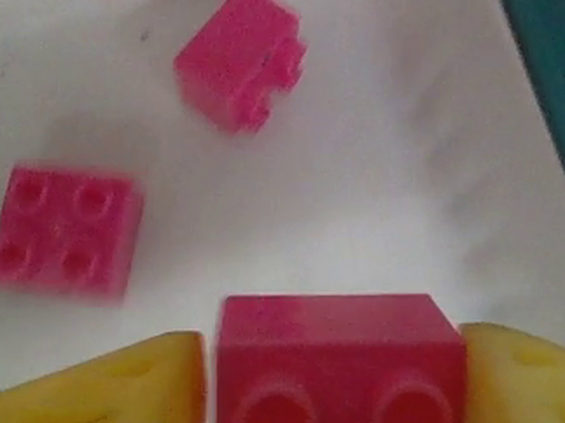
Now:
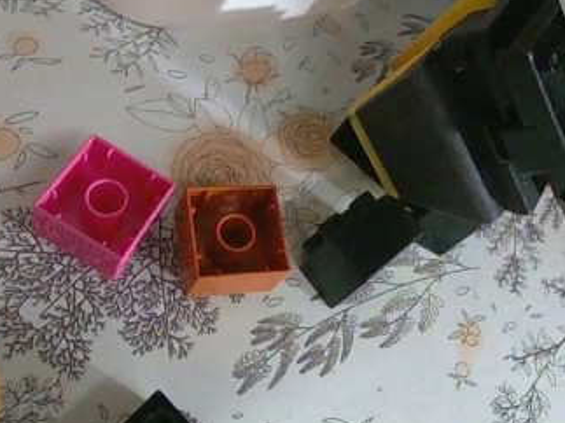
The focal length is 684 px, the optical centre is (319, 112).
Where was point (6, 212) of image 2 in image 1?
out of view
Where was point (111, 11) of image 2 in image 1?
out of view
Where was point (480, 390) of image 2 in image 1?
out of view
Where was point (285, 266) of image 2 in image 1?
out of view
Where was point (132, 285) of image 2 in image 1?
out of view
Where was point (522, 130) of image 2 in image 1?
out of view
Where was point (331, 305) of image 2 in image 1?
out of view
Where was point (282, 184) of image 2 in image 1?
out of view
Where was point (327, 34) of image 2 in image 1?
out of view
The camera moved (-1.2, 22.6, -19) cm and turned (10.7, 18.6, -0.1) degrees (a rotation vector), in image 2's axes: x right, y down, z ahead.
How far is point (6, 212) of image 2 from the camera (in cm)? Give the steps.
Match in image 1: out of view, so can't triangulate
Depth ≈ 22.0 cm
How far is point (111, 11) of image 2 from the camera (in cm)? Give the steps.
Match in image 1: out of view, so can't triangulate
Depth ≈ 27.7 cm
